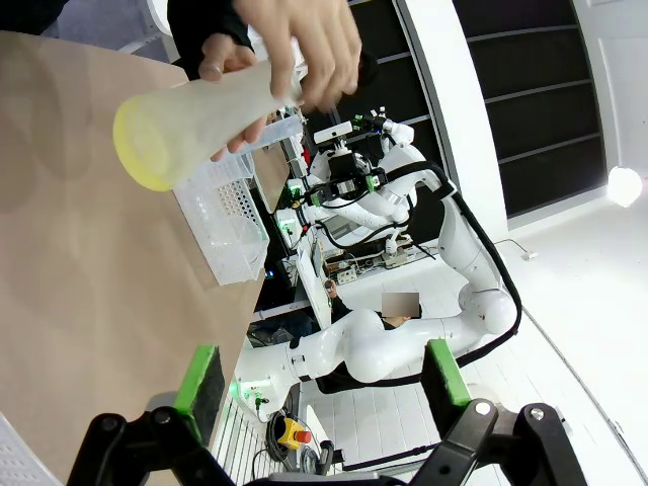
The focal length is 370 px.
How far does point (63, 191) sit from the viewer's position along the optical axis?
324 millimetres

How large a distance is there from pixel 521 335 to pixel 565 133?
3243 millimetres

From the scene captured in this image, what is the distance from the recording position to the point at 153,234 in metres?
0.497

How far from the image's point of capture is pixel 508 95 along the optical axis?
4.124 m

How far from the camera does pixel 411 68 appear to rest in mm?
4157

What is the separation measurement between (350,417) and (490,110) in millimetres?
4022

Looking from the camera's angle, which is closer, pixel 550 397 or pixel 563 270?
pixel 550 397

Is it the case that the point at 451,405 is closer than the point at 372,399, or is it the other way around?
the point at 451,405

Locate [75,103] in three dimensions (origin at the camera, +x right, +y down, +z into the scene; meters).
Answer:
(-0.316, -0.187, 0.367)

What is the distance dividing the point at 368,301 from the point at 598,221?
3.474 metres

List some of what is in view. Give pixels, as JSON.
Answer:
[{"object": "flask", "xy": [193, 122]}]

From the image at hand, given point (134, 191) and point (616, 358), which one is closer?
point (134, 191)

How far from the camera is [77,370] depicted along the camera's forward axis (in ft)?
0.907

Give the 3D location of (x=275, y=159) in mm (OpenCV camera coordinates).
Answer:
(-298, -586, 2317)

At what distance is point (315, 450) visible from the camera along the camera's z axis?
1.072 m

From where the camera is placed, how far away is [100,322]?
0.334m

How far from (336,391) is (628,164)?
533.7 cm

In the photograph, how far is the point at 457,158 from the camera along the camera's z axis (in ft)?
14.398
